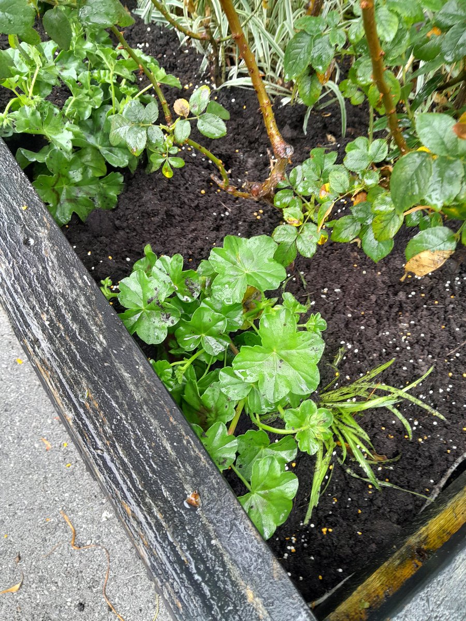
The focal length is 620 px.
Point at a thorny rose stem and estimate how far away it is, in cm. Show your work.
Location: (168, 113)
Opposite edges: (112, 26), (244, 197)
Size in the image = √((244 - 112)² + (197 - 26)²) = 216 px
Real size ≈ 30.3 cm
Distance from the camera = focal length · real size / size in the image = 620 · 30.3 / 216 = 87.0 cm
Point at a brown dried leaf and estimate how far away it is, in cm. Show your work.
Location: (426, 261)
Opposite edges: (404, 270), (452, 252)
Size in the image = √((452 - 404)² + (270 - 252)²) = 51 px
Real size ≈ 5.2 cm
Distance from the camera = focal length · real size / size in the image = 620 · 5.2 / 51 = 63.2 cm
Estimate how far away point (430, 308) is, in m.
0.926
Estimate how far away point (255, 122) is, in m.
1.076
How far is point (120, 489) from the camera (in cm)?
63.9
